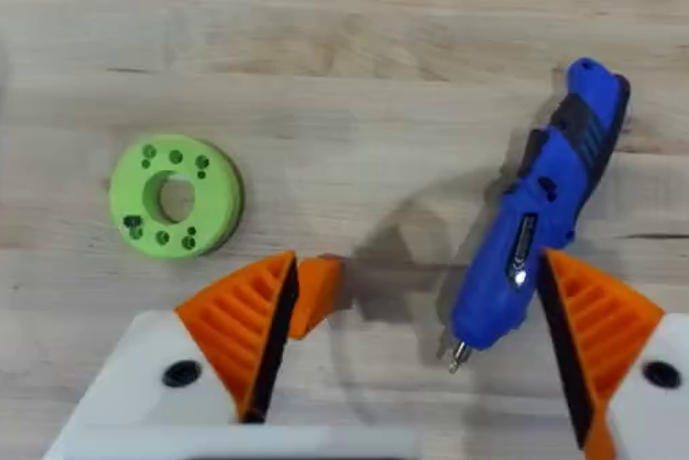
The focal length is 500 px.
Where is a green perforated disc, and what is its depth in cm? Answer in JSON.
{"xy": [164, 158], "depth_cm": 34.9}
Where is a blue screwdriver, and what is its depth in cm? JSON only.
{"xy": [570, 148], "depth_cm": 32.1}
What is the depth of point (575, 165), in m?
0.321
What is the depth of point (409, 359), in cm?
36.7
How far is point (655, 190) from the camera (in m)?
0.356
